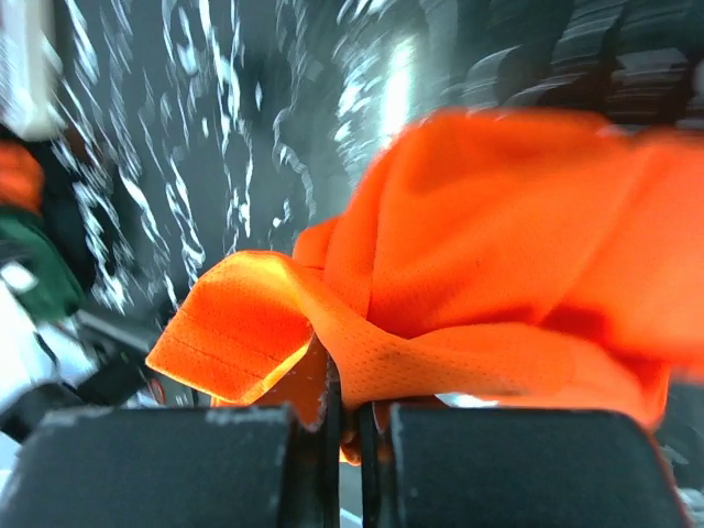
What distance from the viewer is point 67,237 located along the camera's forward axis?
45.9cm

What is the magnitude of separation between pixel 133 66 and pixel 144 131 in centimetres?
5.0

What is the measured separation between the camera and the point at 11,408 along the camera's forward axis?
438mm

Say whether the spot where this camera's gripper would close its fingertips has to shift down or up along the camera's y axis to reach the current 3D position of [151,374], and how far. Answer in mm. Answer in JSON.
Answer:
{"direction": "down", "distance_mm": 117}

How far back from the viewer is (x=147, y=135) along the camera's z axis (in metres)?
0.360

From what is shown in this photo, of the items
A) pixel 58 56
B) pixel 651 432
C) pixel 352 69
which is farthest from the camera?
pixel 58 56

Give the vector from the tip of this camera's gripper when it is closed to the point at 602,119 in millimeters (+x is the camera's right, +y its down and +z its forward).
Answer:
(128, -96, 71)

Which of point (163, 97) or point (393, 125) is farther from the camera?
point (163, 97)

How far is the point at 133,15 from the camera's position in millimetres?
309

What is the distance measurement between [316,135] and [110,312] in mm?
397

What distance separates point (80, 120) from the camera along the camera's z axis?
0.386 metres

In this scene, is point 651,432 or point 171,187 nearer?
point 651,432

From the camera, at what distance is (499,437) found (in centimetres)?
3.2

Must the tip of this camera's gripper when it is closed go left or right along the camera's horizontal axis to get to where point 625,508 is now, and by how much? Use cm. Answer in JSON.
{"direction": "right", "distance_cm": 2.0}

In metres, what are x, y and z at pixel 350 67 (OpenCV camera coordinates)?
(-0.004, -0.123, 0.261)

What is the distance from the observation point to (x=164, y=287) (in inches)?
18.00

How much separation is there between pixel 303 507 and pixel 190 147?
34.8 cm

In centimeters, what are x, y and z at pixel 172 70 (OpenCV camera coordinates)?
(-13.7, -14.7, 31.8)

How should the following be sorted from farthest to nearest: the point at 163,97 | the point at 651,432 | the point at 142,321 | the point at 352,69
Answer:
the point at 142,321, the point at 163,97, the point at 651,432, the point at 352,69

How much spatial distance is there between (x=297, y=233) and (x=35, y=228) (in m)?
0.279

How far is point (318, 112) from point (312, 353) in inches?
8.62

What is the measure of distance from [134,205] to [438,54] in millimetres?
318

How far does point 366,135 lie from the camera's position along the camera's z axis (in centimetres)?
27.8

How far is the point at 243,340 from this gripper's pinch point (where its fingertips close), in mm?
38

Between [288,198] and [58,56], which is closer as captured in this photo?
[288,198]

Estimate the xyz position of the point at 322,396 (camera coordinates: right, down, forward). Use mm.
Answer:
(-6, 23, 79)

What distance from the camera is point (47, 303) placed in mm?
464
